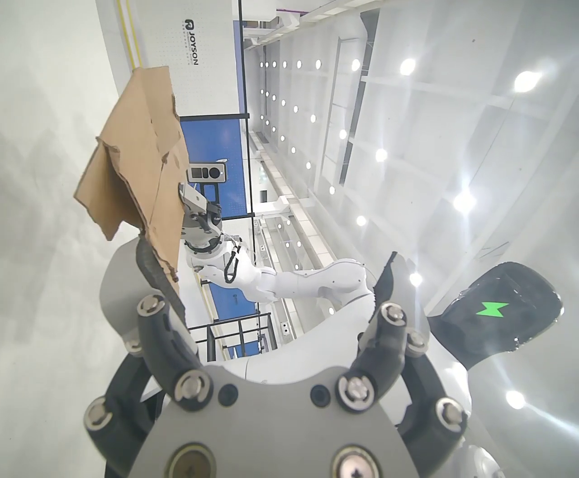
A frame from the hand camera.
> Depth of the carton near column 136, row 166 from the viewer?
Maybe 14cm.
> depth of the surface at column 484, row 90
Close to 287cm.
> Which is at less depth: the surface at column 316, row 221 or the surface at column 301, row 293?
The nearer one is the surface at column 301, row 293.
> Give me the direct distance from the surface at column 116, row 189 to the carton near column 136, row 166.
Around 2cm.
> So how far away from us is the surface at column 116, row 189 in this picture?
13cm, roughly.
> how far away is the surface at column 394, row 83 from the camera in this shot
Its depth is about 399cm.
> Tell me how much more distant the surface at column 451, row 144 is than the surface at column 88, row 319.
319cm farther.
